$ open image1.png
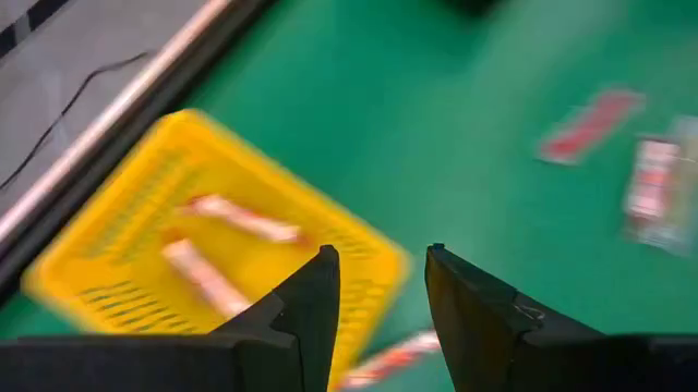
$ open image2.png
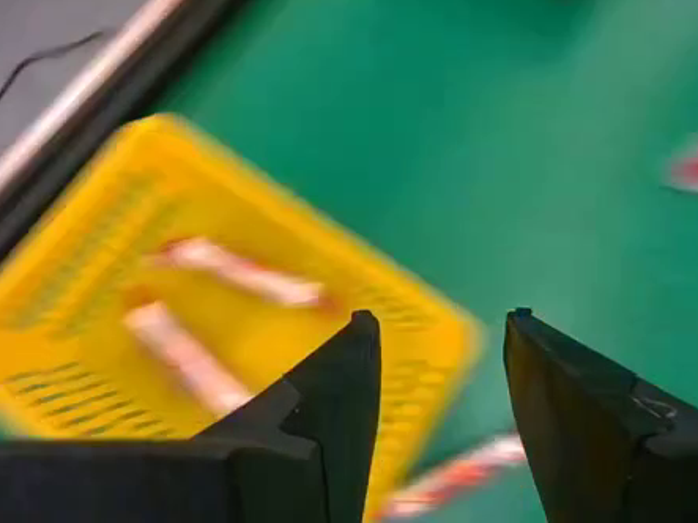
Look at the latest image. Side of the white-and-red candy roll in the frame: left.
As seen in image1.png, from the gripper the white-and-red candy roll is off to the left.
